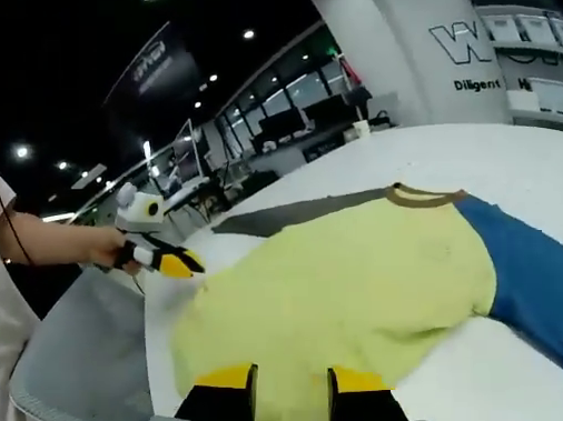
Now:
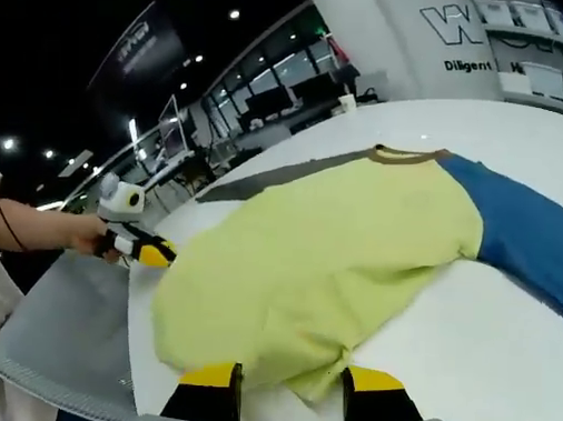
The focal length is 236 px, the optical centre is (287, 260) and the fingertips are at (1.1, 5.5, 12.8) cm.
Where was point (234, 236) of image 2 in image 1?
[253, 278]
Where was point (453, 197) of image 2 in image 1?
[469, 246]
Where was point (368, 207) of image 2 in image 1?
[388, 258]
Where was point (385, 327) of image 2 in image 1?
[402, 382]
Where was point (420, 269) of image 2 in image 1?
[436, 329]
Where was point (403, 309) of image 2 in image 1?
[420, 366]
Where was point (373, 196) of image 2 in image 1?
[392, 244]
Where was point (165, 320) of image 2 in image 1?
[186, 354]
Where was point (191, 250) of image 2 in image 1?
[212, 289]
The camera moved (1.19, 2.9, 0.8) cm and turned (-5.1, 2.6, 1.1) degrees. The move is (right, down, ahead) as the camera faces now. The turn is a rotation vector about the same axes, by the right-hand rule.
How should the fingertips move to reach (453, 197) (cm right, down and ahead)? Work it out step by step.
In image 1: (469, 246)
Lens distortion: too large to triangulate
Depth ~ 18.8 cm
Right of the camera ~ 16.6 cm
Down from the camera ~ -6.3 cm
From the fingertips = (right, down, depth) - fingertips = (16.6, -6.3, 18.8) - (1.1, 5.5, 12.8) = (15.5, -11.8, 6.0) cm
Between the fingers? no
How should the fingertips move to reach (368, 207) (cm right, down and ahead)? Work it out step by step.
In image 1: (388, 258)
Lens distortion: too large to triangulate
Depth ~ 23.3 cm
Right of the camera ~ 8.5 cm
Down from the camera ~ -5.6 cm
From the fingertips = (right, down, depth) - fingertips = (8.5, -5.6, 23.3) - (1.1, 5.5, 12.8) = (7.4, -11.1, 10.5) cm
Between the fingers? no
